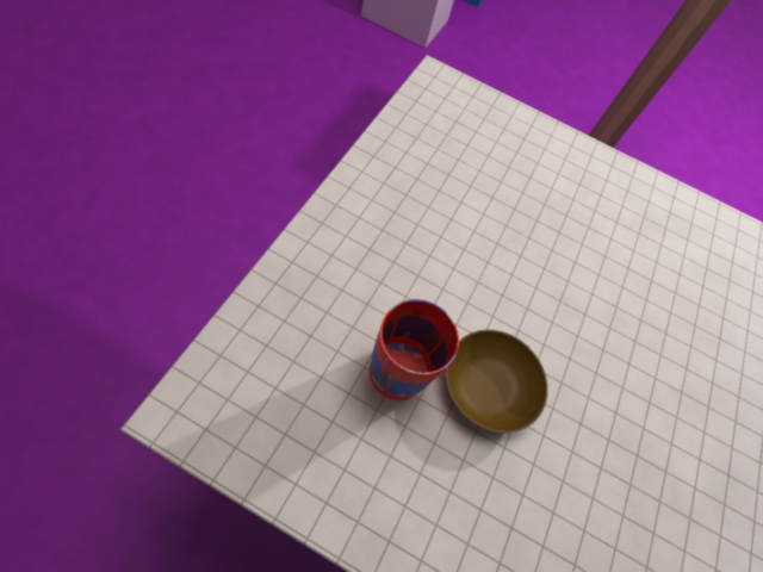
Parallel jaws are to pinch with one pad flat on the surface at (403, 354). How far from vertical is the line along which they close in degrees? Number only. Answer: 0
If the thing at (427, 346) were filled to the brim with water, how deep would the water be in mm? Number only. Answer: 125
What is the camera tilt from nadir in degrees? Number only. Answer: 30
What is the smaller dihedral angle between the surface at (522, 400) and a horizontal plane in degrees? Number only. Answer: 35
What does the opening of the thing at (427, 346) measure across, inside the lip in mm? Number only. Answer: 90
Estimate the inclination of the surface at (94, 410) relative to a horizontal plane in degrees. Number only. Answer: 0
